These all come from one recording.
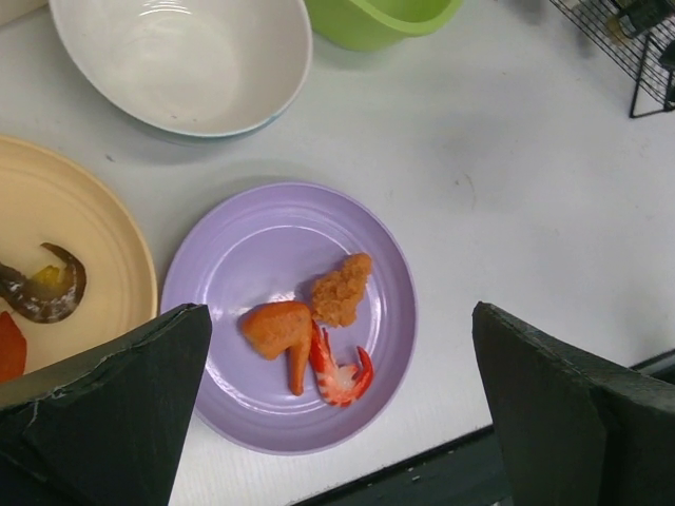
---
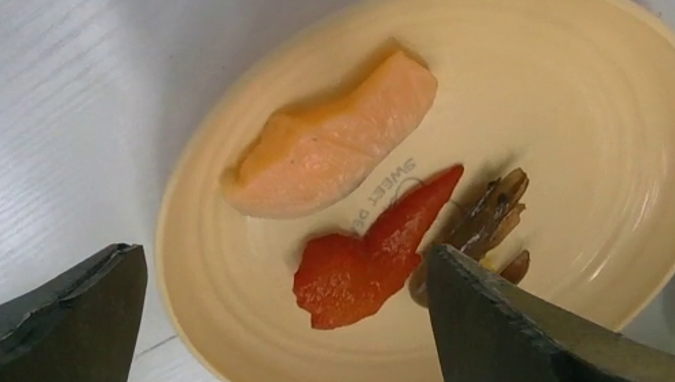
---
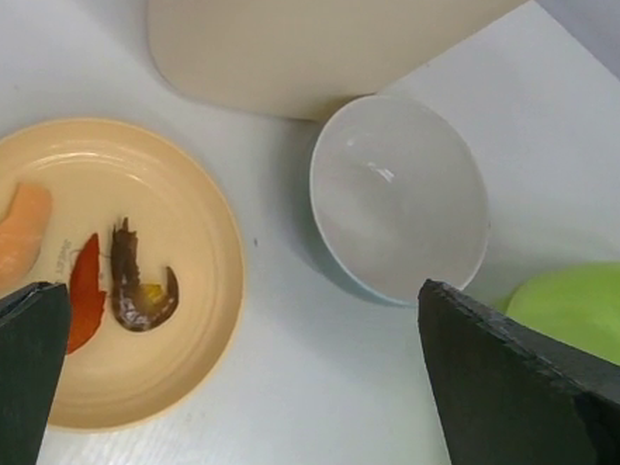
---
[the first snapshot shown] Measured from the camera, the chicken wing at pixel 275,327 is 32.8cm away.
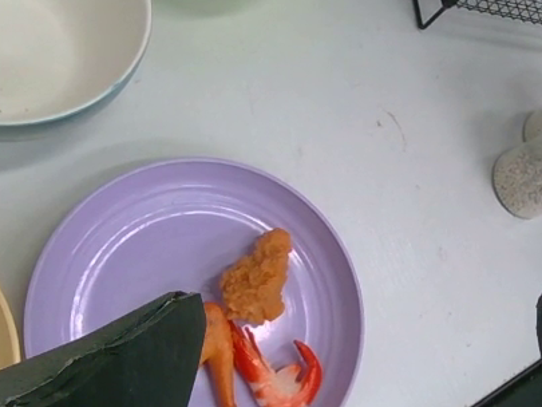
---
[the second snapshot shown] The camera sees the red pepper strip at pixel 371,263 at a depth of 23.5cm.
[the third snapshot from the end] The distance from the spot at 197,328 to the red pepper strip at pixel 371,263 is 7.3cm.
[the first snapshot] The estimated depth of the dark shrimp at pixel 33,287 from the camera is 28.3cm.
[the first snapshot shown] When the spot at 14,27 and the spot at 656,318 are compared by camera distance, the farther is the spot at 656,318.
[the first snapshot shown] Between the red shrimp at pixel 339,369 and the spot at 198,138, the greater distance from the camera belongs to the red shrimp at pixel 339,369.
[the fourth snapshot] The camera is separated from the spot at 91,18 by 37.3cm.
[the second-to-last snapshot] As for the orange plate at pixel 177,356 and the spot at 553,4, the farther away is the spot at 553,4.
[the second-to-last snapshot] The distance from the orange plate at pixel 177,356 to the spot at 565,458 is 34.6cm.
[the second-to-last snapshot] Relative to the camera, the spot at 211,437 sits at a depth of 40.9cm.
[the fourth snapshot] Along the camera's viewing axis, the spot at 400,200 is 44.7cm out.
